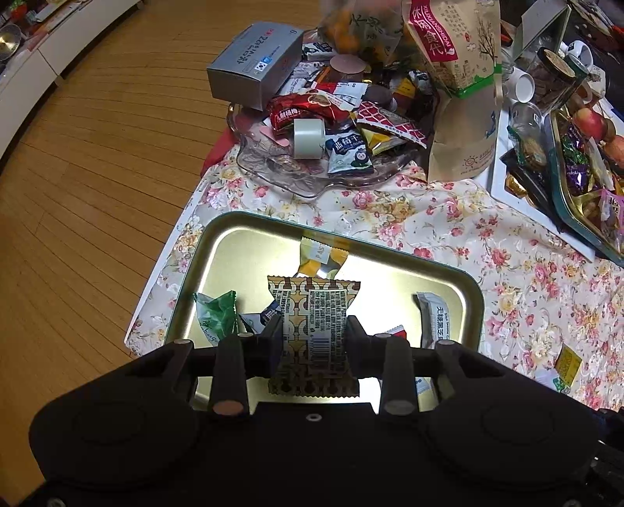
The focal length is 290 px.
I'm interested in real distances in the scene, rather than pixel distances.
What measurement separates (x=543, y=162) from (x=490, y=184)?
0.10 m

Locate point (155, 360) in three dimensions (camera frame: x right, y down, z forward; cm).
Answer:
(-5.2, 3.4, 7.9)

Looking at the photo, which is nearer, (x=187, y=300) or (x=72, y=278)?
(x=187, y=300)

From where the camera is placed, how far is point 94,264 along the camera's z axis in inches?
23.88

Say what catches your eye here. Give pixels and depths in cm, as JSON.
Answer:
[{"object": "brown patterned snack pack", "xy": [314, 332], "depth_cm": 14.2}]

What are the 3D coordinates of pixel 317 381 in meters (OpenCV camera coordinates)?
(0.001, 0.065, 0.139)

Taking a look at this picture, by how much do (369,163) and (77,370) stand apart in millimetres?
829

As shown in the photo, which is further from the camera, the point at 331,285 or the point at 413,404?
the point at 331,285

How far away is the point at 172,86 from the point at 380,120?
83.7 cm

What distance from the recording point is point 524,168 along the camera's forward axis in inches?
12.30

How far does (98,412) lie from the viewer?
4.7cm

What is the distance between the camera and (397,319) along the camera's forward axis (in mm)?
287

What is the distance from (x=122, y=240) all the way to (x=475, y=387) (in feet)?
2.56

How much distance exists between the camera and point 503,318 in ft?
0.94

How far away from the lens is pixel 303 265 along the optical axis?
28.6 centimetres

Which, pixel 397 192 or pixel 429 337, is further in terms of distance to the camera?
pixel 397 192

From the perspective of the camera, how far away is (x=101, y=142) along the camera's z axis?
0.71m

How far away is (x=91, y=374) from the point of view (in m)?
0.53
